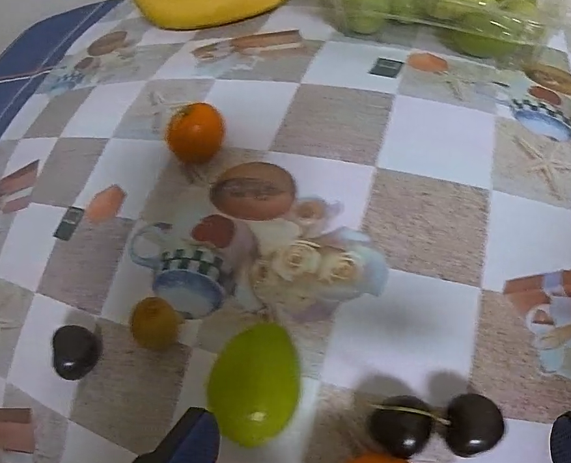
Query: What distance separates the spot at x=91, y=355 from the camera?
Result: 0.189 m
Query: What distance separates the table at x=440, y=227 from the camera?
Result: 0.198 m
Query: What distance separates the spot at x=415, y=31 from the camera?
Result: 0.292 m
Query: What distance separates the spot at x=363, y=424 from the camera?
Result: 0.159 m
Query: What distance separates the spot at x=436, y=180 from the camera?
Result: 0.213 m
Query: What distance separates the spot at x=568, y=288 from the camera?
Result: 0.167 m
